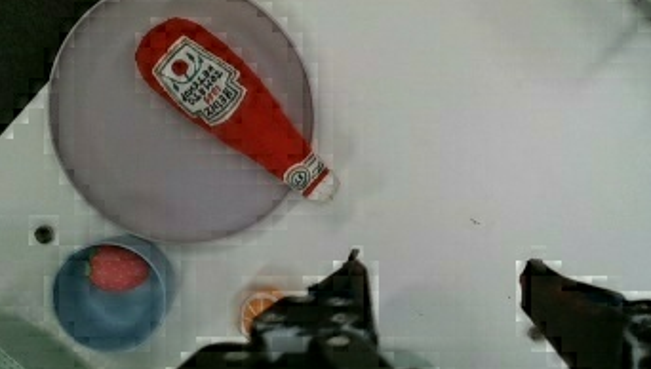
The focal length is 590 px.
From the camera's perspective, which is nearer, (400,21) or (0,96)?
(400,21)

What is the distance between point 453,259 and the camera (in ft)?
1.81

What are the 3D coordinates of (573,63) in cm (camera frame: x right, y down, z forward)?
(23.5, -11.4, 55.3)

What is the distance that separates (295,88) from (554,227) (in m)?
0.28

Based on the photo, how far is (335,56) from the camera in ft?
1.78

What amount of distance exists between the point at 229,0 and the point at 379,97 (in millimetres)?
161

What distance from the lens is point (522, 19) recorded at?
1.805 ft

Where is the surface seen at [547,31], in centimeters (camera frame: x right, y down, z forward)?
(20.9, -14.5, 55.1)

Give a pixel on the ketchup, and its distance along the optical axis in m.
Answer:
(231, 103), 0.505 m

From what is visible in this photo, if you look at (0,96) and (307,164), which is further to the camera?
(0,96)

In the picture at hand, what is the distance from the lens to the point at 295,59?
540 millimetres

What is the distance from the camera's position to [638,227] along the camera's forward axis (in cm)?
55.2

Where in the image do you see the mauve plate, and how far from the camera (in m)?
[141,175], 0.539 m

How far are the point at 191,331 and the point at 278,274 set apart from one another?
0.314 feet

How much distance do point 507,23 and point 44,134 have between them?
441mm

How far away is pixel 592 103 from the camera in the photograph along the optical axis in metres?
0.55

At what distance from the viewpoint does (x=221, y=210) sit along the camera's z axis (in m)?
0.54

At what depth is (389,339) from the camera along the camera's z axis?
21.62 inches
